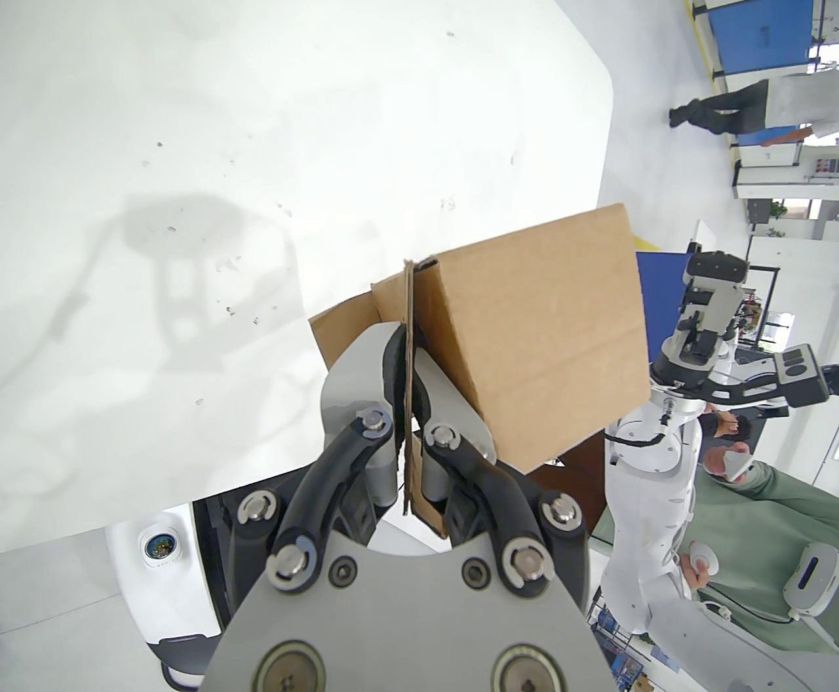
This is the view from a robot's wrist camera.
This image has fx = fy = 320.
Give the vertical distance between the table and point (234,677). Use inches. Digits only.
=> 9.3
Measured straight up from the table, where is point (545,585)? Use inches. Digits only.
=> 10.2
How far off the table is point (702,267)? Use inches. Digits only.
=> 8.5
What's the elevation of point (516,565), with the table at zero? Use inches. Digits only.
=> 10.0
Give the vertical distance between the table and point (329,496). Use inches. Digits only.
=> 8.5
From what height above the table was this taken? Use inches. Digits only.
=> 10.7
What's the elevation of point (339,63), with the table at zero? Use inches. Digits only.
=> 0.0
